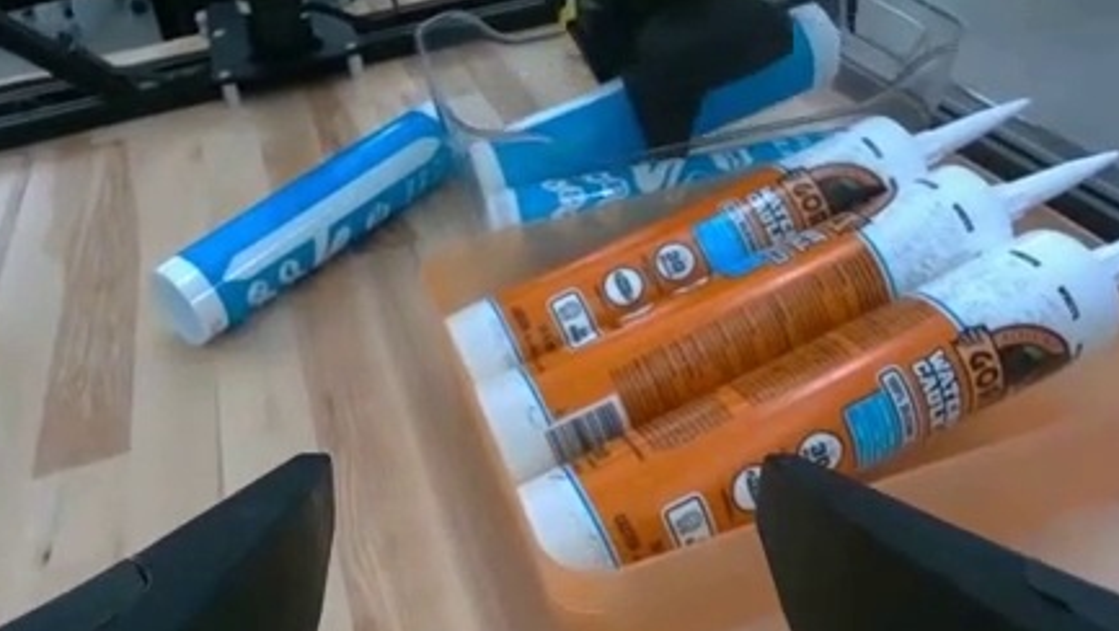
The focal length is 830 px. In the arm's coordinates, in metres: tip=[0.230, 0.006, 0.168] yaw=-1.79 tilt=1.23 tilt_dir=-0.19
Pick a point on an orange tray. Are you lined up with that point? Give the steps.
Orange tray: at (1063, 448)
Where the gripper would land if lowered straight down: below the picture
Offset right in the picture ~ 0.167 m
Offset up in the picture ~ 0.103 m
Picture right, in the arm's axes = (cos(yaw), sin(yaw)) = (cos(-1.79), sin(-1.79)) = (-0.217, -0.976)
Picture up, in the arm's axes = (-sin(yaw), cos(yaw)) = (0.976, -0.217)
Move = offset right * picture right + offset up * picture up = 0.167 * (-0.217, -0.976) + 0.103 * (0.976, -0.217) = (0.064, -0.185) m
Target = tip + move = (0.230, 0.006) + (0.064, -0.185) = (0.294, -0.179) m
Length of the move = sqrt(0.064**2 + (-0.185)**2) = 0.196 m
Lined up (within 0.02 m)? 0.196 >= 0.02, so no
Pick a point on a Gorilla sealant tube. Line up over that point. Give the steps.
Gorilla sealant tube: at (1016, 311)
Where the gripper would land if lowered straight down: below the picture
Offset right in the picture ~ 0.165 m
Offset up in the picture ~ 0.142 m
Picture right, in the arm's axes = (cos(yaw), sin(yaw)) = (cos(-1.79), sin(-1.79)) = (-0.217, -0.976)
Picture up, in the arm's axes = (-sin(yaw), cos(yaw)) = (0.976, -0.217)
Move = offset right * picture right + offset up * picture up = 0.165 * (-0.217, -0.976) + 0.142 * (0.976, -0.217) = (0.103, -0.192) m
Target = tip + move = (0.230, 0.006) + (0.103, -0.192) = (0.333, -0.186) m
Length of the move = sqrt(0.103**2 + (-0.192)**2) = 0.218 m
Lined up already (within 0.02 m)? 0.218 >= 0.02, so no
